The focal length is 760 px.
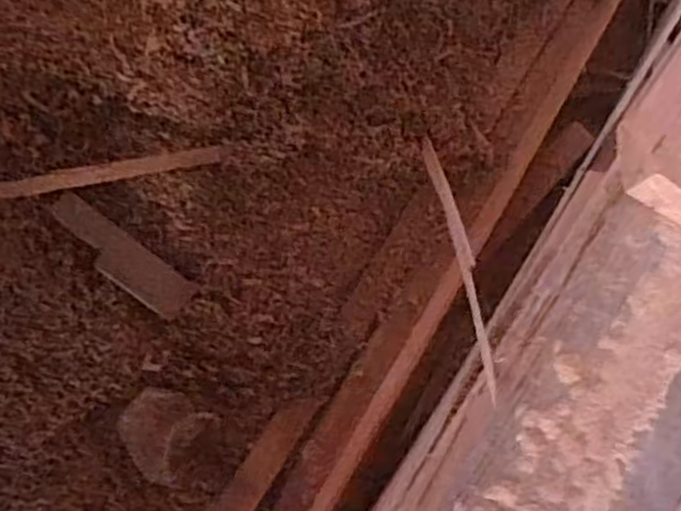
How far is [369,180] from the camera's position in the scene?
2.613ft

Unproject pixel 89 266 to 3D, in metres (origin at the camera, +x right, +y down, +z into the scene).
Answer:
(-0.242, 0.011, 0.732)

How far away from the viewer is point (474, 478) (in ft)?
1.43

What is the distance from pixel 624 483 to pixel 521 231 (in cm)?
46.7

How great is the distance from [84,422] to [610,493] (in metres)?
0.50

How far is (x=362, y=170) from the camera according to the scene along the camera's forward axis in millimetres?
793

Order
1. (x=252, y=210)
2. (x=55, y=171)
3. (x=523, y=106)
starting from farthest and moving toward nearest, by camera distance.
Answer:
(x=523, y=106), (x=252, y=210), (x=55, y=171)

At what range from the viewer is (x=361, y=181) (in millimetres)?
795

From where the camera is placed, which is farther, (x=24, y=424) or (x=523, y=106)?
(x=523, y=106)

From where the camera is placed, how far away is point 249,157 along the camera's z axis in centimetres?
76.6

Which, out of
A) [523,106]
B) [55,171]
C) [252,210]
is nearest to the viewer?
[55,171]

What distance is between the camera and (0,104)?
70.6cm

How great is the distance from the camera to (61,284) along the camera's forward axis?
0.72m

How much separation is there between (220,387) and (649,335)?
44.6cm

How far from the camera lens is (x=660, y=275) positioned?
45.4cm

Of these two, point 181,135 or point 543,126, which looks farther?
point 543,126

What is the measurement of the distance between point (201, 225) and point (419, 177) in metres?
0.23

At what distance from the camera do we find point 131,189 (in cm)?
74.1

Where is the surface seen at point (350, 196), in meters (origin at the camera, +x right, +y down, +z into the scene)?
(0.010, -0.063, 0.795)

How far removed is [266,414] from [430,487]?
1.173ft

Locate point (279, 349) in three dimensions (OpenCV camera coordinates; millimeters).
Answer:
(-63, 96, 776)

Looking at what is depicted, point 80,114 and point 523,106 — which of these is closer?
point 80,114

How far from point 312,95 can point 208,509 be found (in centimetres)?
42.8
